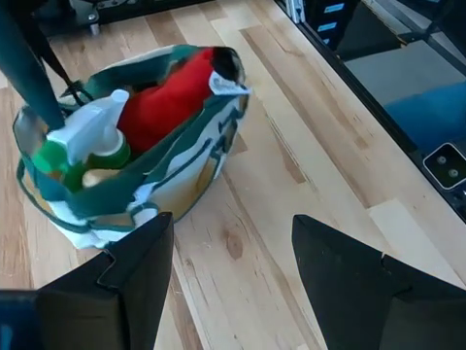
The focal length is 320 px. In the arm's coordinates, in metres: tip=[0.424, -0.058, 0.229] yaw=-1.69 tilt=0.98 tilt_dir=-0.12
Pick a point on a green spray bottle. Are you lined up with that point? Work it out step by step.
Green spray bottle: pixel (93, 137)
Spot straight below the gripper: (221, 340)
Gap right in the picture ≈ -0.083 m
Gap up in the picture ≈ 0.091 m
Picture right, in the arm's axes = (cos(yaw), sin(yaw)) = (cos(-1.69), sin(-1.69)) = (-0.119, -0.993)
Picture up, in the arm's axes = (-sin(yaw), cos(yaw)) = (0.993, -0.119)
Move = gap right × picture right + gap up × picture up = -0.083 × (-0.119, -0.993) + 0.091 × (0.993, -0.119) = (0.100, 0.072) m
Target = tip + move = (0.424, -0.058) + (0.100, 0.072) = (0.524, 0.014) m
Length of the move = √(0.100² + 0.072²) = 0.123 m
Lined up (within 0.02 m)? 0.123 ≥ 0.02, so no
